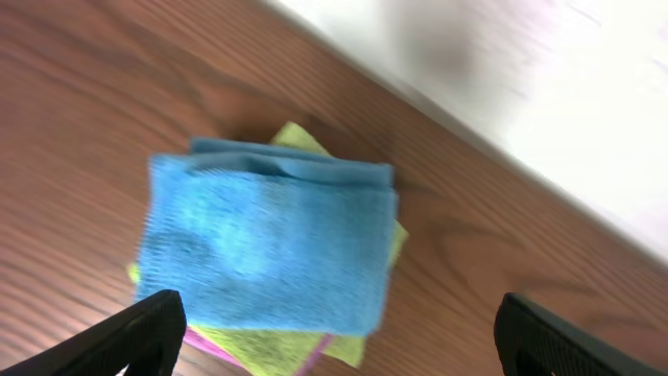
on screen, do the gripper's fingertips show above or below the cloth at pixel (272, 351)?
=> Above.
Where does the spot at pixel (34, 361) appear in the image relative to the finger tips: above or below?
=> Below.
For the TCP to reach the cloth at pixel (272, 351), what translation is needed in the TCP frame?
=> Left: 4.4 centimeters, down: 13.6 centimeters and forward: 9.2 centimeters.
